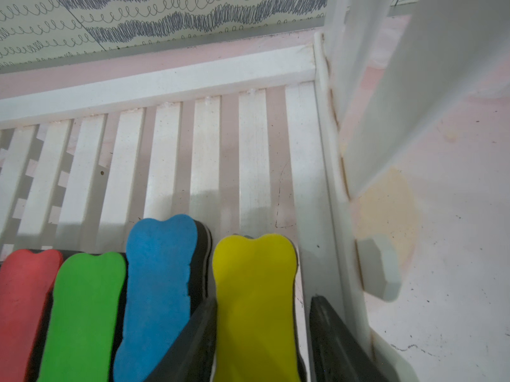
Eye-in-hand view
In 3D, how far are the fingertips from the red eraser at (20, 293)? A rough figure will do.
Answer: about 5 in
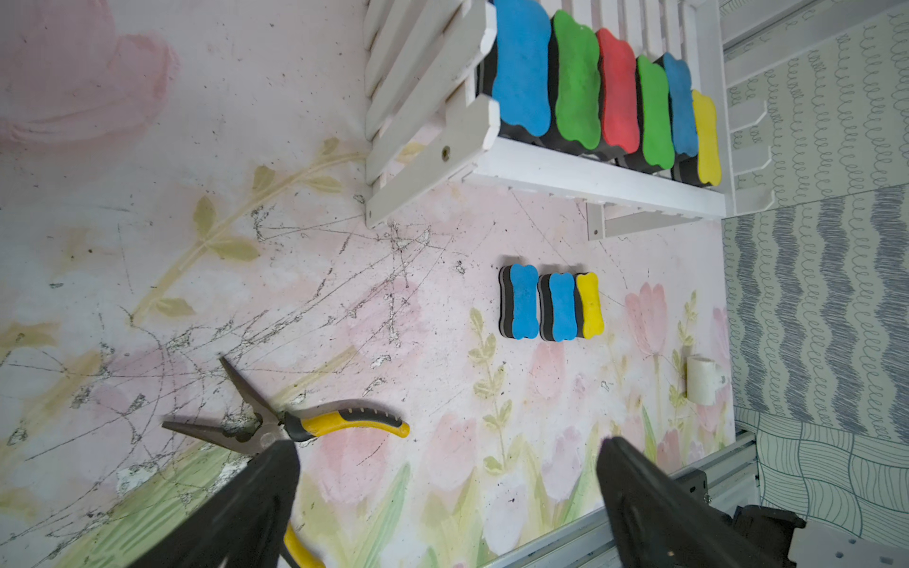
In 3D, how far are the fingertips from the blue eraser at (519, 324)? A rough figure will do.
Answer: about 9 in
